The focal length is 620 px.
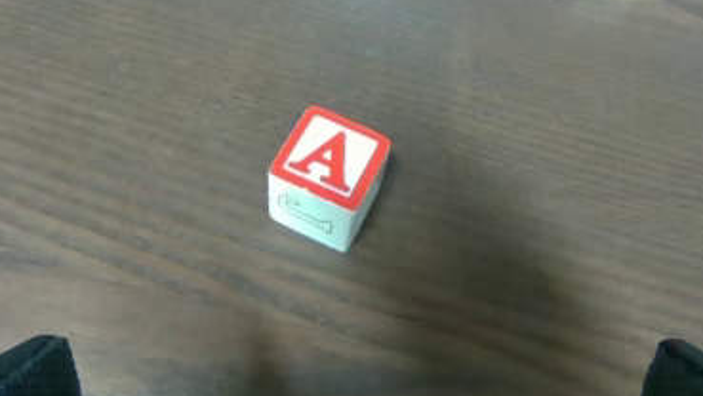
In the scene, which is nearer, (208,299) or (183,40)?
(208,299)

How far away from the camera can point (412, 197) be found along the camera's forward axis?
0.728 ft

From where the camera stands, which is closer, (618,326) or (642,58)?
(618,326)

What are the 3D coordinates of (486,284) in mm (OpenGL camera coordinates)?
(45, -29, -209)

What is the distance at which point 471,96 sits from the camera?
0.810 feet

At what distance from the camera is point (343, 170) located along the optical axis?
7.40 inches

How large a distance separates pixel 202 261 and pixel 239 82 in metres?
0.07

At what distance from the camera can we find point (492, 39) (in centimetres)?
26.3

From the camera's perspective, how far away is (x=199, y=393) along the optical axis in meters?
0.18

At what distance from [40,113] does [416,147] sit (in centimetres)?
13.8

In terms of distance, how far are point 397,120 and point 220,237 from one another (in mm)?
80

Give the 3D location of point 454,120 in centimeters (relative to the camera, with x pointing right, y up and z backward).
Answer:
(4.0, 3.0, -24.0)

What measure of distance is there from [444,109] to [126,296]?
13.4cm

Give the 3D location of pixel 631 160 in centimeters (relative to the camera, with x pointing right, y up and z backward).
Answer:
(10.9, 1.5, -23.9)

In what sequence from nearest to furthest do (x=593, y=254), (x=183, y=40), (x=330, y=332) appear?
(x=330, y=332), (x=593, y=254), (x=183, y=40)

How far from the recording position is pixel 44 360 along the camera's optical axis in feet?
0.29

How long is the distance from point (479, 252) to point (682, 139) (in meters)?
0.10

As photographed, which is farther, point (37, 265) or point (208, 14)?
point (208, 14)

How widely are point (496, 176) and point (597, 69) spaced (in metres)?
0.08

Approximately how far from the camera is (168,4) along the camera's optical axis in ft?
0.83

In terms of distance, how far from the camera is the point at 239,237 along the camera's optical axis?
20.8 cm

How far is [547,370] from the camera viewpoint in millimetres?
197

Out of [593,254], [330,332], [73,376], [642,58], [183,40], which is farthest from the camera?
[642,58]
